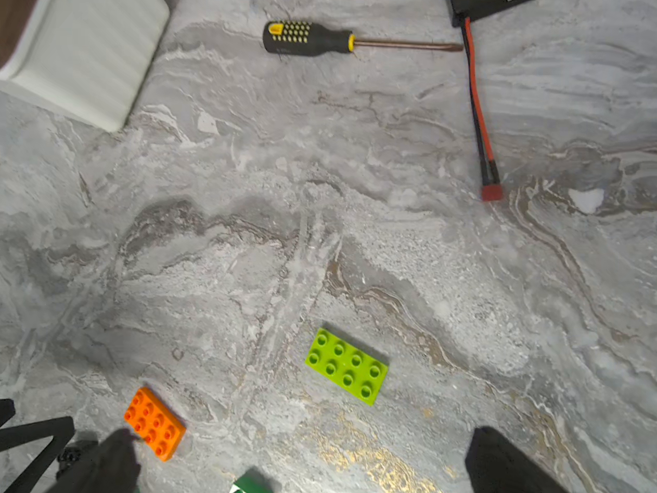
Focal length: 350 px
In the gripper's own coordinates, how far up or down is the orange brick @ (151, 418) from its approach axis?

down by 0.201 meters

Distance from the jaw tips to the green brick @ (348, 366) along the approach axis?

~0.154 meters

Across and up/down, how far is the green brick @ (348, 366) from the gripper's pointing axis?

right by 0.032 meters, down by 0.120 meters

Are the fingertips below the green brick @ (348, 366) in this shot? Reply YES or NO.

YES

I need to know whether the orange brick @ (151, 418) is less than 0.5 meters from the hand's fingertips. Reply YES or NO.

YES

